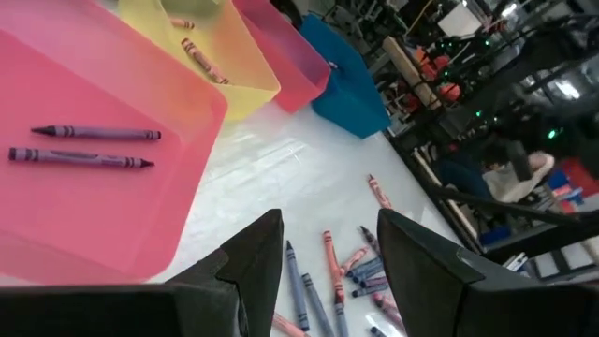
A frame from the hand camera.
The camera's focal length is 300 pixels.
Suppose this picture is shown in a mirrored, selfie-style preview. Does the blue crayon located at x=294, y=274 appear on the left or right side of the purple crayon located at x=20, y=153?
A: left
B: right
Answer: A
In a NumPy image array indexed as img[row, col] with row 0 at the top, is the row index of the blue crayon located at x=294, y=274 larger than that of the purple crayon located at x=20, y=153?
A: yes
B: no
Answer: A
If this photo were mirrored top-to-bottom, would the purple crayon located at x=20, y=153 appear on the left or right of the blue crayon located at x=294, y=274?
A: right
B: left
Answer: B
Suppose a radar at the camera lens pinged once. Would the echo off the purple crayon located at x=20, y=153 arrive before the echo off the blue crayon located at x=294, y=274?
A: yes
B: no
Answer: A
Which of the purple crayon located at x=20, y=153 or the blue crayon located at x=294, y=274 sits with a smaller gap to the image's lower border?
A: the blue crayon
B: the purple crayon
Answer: A
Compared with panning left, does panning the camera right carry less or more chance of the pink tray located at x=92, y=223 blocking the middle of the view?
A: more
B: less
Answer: B
